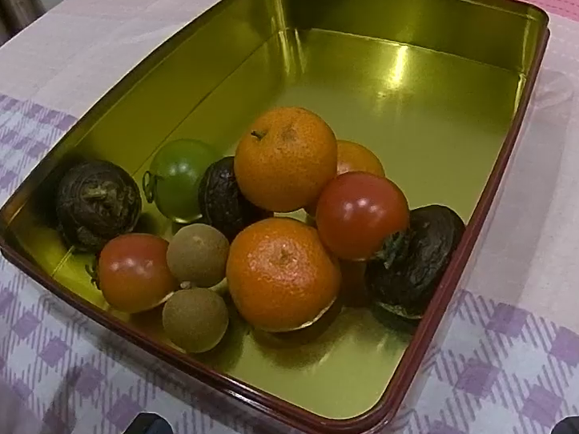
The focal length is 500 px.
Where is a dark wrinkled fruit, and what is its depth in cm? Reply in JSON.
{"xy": [97, 199], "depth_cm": 18.9}
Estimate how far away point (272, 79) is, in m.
0.272
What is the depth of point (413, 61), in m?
0.273
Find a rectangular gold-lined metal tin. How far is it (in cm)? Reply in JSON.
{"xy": [421, 73], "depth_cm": 26.6}
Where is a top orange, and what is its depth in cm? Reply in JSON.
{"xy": [283, 163], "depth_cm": 15.9}
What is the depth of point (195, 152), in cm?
19.7
